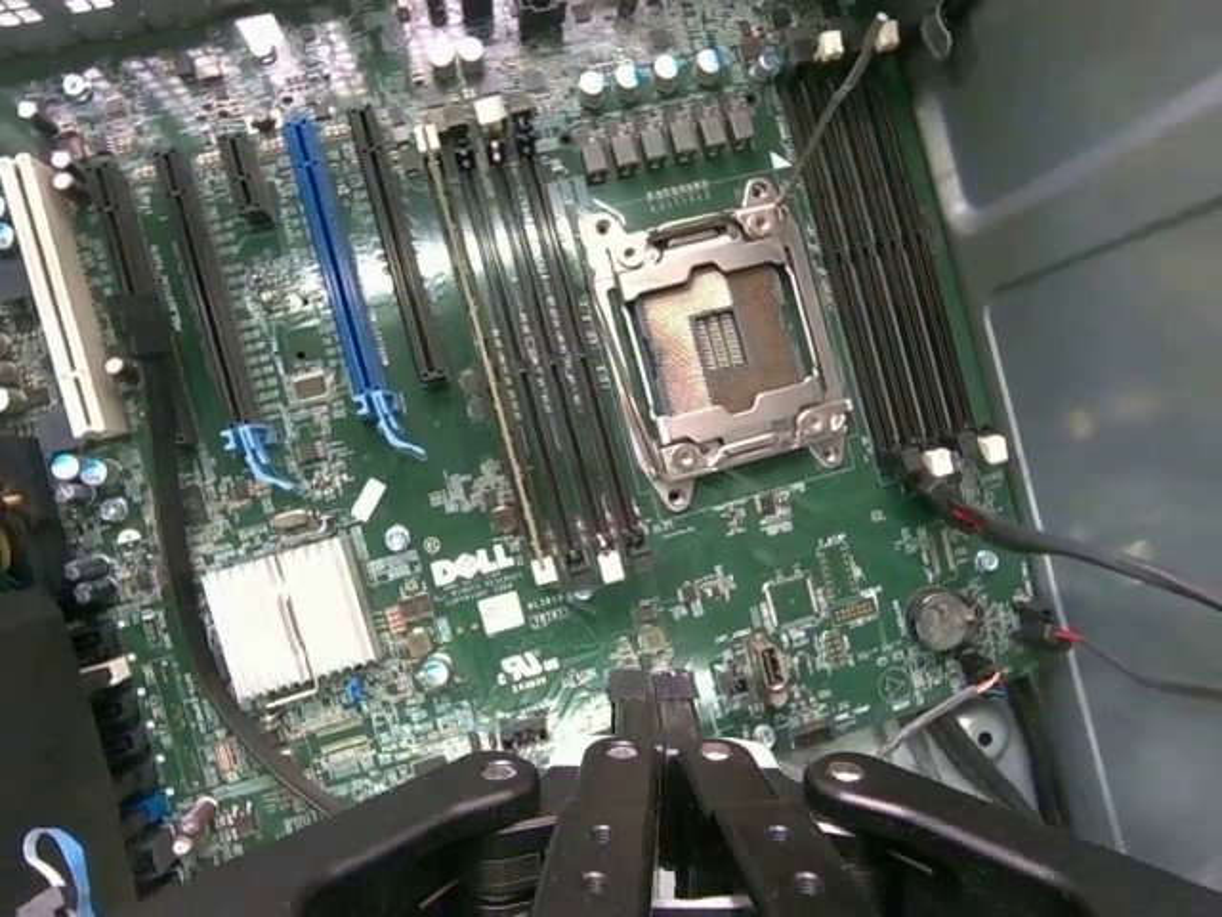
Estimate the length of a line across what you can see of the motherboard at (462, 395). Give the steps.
Physical span ≈ 30.8 cm
Opposite edges: (48, 478), (957, 297)
Apparent span = √((957 − 48)² + (478 − 297)²) = 927 px
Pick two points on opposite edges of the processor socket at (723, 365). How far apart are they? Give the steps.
Physical span ≈ 8.4 cm
Opposite edges: (683, 223), (751, 462)
Apparent span = √((751 − 683)² + (462 − 223)²) = 248 px
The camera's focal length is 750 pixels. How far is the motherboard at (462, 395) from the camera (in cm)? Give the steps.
Distance = focal length × physical span ÷ apparent span = 750 × 30.8 ÷ 927 = 24.9 cm
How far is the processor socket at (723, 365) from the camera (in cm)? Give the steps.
Distance = focal length × physical span ÷ apparent span = 750 × 8.4 ÷ 248 = 25.4 cm
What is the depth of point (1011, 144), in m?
0.234
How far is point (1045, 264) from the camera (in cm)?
22.9
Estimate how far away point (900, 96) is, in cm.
26.6
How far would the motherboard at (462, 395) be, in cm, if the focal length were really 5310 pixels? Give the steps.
Distance = focal length × physical span ÷ apparent span = 5310 × 30.8 ÷ 927 = 176.4 cm
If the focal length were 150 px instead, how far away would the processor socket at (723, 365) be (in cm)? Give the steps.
Distance = focal length × physical span ÷ apparent span = 150 × 8.4 ÷ 248 = 5.1 cm
